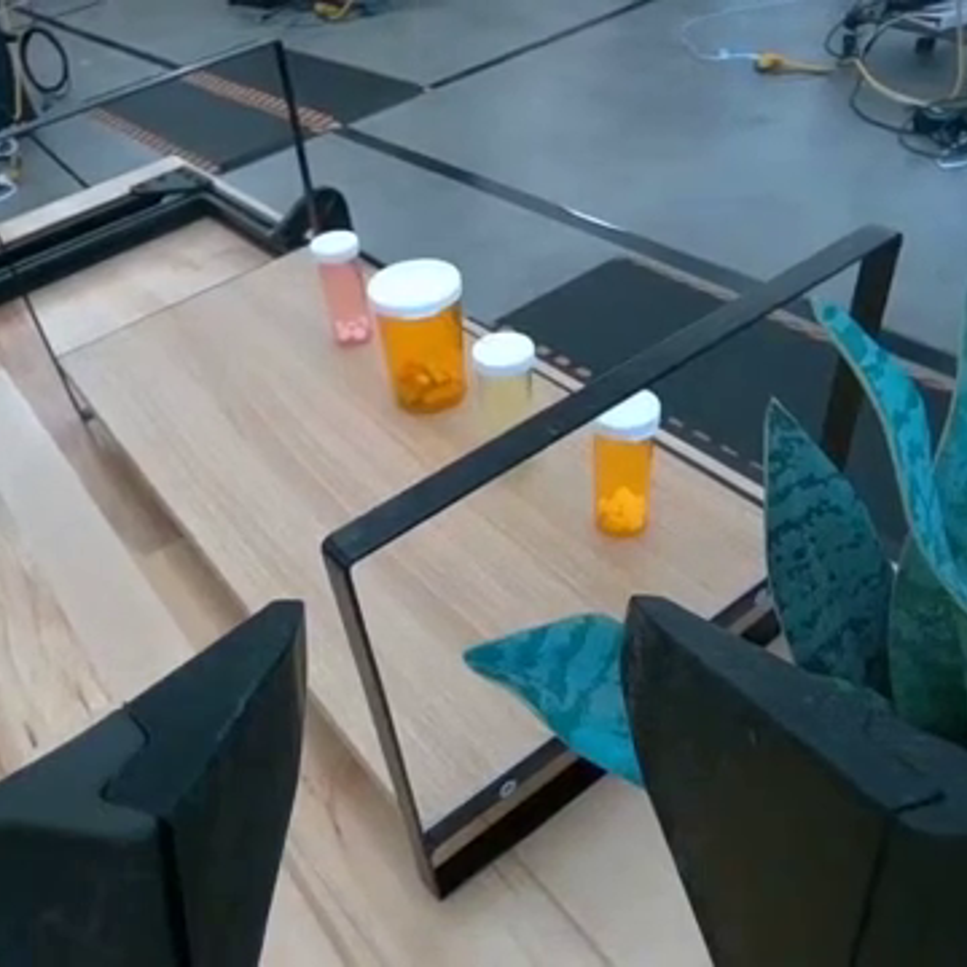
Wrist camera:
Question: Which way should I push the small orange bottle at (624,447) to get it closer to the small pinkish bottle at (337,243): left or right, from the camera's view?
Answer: left

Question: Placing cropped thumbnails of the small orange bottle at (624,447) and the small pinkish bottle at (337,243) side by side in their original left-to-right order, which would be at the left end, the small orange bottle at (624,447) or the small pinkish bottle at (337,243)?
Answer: the small pinkish bottle

